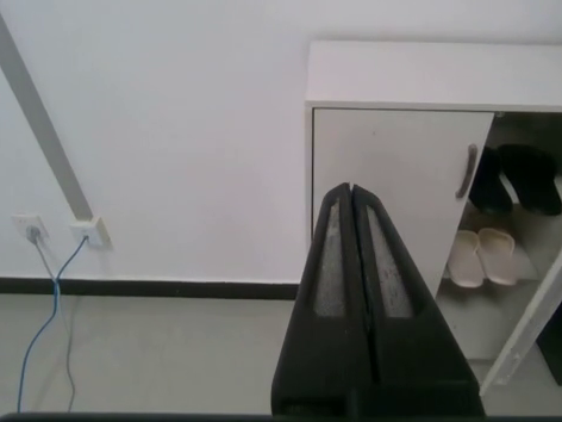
**What's the camera depth reading for the black slippers in centimeters? Round it. Write none for anything that's not in the picture.**
72 centimetres

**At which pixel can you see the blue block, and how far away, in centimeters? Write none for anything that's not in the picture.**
none

**What distance separates the spot at (x=164, y=371) from the camera in centimeters? Round it.**
111 centimetres

**how far the pale slippers near (x=487, y=255) from the spot at (x=236, y=144)
I need it in centimeters. Round it. Write none for anything that's not in the picture.**
62 centimetres

